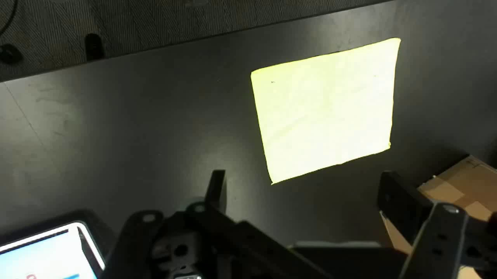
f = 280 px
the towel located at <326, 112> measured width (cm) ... 36.1
